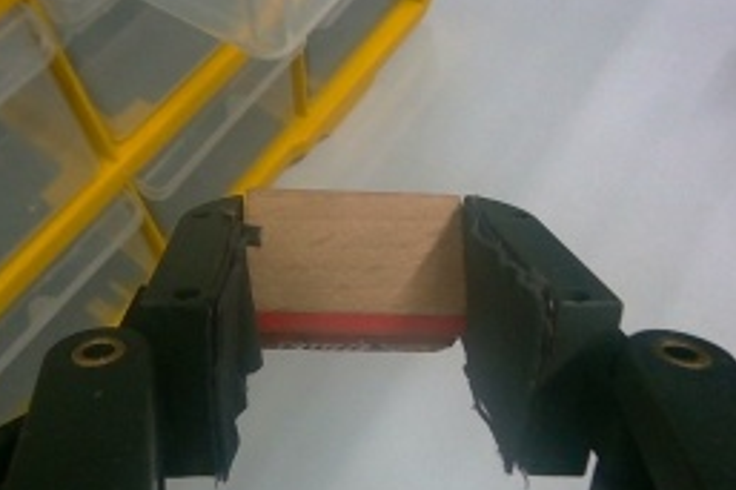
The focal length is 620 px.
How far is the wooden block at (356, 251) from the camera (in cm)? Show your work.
Actual span ≈ 2.7 cm
Opposite edges: (356, 193), (356, 348)
Apparent span = 348 - 193 = 155 px
Distance from the camera = focal length * actual span / apparent span = 620 * 2.7 / 155 = 10.8 cm
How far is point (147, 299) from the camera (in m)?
0.077
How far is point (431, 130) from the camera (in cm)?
39.0
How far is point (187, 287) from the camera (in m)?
0.079
